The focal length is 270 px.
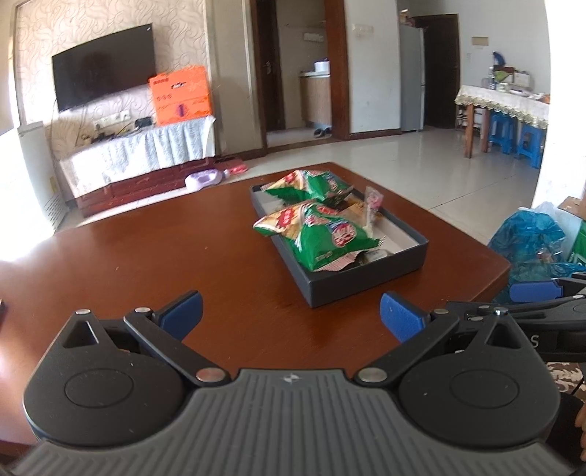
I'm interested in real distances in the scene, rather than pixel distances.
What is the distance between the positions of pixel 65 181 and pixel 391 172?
271.0 centimetres

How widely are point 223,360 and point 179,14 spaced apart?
2.454 metres

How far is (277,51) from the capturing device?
3013 mm

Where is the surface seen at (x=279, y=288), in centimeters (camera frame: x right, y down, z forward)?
(-1.6, 7.8, 34.6)

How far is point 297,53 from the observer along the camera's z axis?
3.132 metres

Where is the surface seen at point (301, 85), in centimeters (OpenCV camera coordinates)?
(13.2, -193.9, 332.5)

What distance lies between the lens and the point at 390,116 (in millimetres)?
2828

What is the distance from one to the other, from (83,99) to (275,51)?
8.071 ft

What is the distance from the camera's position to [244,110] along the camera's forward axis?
2178 millimetres

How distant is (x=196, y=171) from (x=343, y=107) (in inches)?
64.38

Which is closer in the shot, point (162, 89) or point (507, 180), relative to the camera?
point (162, 89)

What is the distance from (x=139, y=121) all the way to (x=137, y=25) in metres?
0.856

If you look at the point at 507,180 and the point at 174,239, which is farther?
the point at 507,180

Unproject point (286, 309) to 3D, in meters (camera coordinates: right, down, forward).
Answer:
(-0.007, 0.097, 0.316)

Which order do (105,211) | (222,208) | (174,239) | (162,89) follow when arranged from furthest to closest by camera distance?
(105,211)
(162,89)
(222,208)
(174,239)

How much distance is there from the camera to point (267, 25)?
2812 mm

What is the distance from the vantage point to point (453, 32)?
9.058 ft

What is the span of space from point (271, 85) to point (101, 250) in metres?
3.448

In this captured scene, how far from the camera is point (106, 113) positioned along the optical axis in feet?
5.559

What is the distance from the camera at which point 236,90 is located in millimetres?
2061

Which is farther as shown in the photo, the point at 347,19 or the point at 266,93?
the point at 266,93

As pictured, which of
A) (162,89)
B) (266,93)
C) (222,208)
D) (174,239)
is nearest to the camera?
(174,239)

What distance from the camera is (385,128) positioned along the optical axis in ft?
9.423
